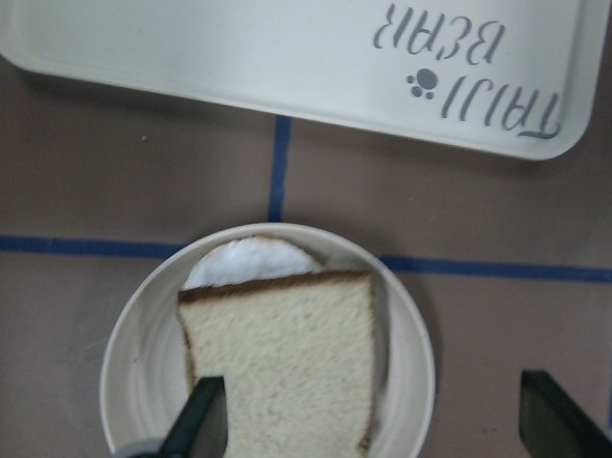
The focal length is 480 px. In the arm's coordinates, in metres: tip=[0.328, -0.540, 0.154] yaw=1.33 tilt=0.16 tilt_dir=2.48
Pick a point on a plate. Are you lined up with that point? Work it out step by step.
Plate: pixel (143, 384)
Going straight down, the gripper lands at: (342, 317)
Gap right in the image ~ -0.122 m
Gap up in the image ~ -0.044 m
Image right, in the arm's axes = (cos(yaw), sin(yaw)) = (cos(1.33), sin(1.33)) = (0.238, 0.971)
Image up, in the arm's axes = (-sin(yaw), cos(yaw)) = (-0.971, 0.238)
Move = gap right * image right + gap up * image up = -0.122 * (0.238, 0.971) + (-0.044) * (-0.971, 0.238) = (0.014, -0.129) m
New position = tip + move = (0.328, -0.540) + (0.014, -0.129) = (0.342, -0.669) m
Distance to move = sqrt(0.014**2 + (-0.129)**2) = 0.130 m
Lined up (within 0.02 m)? 0.130 >= 0.02, so no
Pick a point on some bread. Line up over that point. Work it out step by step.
Bread: pixel (288, 341)
Going straight down, the gripper lands at: (342, 317)
Gap right in the image ~ -0.031 m
Gap up in the image ~ -0.014 m
Image right, in the arm's axes = (cos(yaw), sin(yaw)) = (cos(1.33), sin(1.33)) = (0.238, 0.971)
Image up, in the arm's axes = (-sin(yaw), cos(yaw)) = (-0.971, 0.238)
Move = gap right * image right + gap up * image up = -0.031 * (0.238, 0.971) + (-0.014) * (-0.971, 0.238) = (0.006, -0.033) m
New position = tip + move = (0.328, -0.540) + (0.006, -0.033) = (0.334, -0.573) m
Distance to move = sqrt(0.006**2 + (-0.033)**2) = 0.034 m
Lined up before the move (within 0.02 m)? 0.034 >= 0.02, so no
